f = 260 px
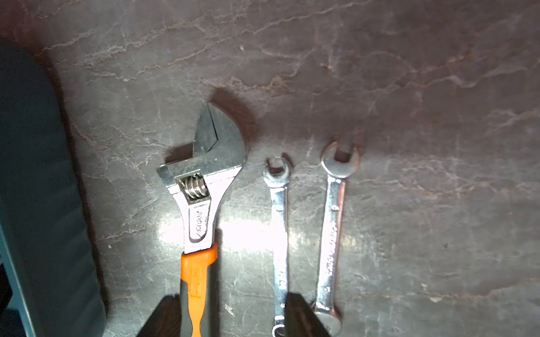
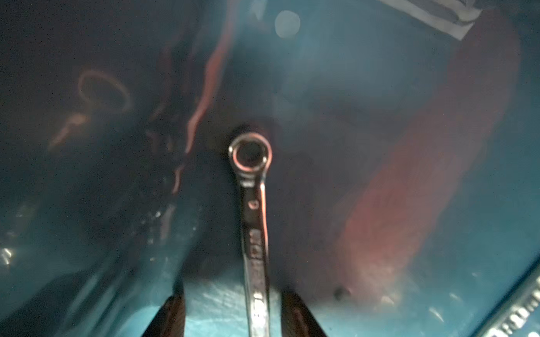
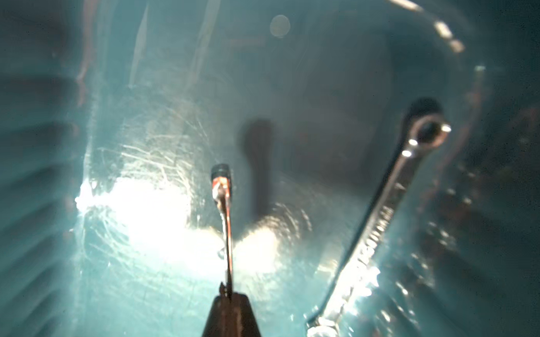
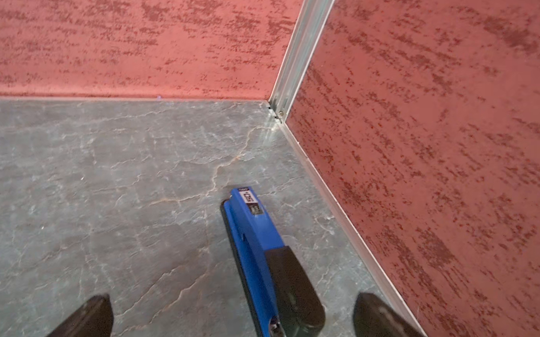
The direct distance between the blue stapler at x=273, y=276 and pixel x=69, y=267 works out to eighteen centimetres.
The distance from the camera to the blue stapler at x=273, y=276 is twenty-one centimetres.
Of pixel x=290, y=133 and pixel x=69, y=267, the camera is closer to pixel x=69, y=267.
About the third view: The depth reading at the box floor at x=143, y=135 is ten centimetres.
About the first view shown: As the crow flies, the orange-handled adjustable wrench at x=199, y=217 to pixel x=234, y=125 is six centimetres.
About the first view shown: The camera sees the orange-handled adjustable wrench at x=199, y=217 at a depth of sixteen centimetres.
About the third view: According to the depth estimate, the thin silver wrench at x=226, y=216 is eleven centimetres from the camera.
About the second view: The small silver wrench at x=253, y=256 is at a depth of nine centimetres.
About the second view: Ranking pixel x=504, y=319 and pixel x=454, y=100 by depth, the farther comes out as pixel x=504, y=319.
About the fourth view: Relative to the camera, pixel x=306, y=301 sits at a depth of twenty centimetres.
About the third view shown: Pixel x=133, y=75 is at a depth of nine centimetres.
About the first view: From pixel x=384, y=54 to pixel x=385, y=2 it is two centimetres.
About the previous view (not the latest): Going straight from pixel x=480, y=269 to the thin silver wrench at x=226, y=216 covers nine centimetres.
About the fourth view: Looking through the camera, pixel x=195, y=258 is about twenty-five centimetres away.
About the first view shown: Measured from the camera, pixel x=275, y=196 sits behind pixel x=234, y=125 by two centimetres.
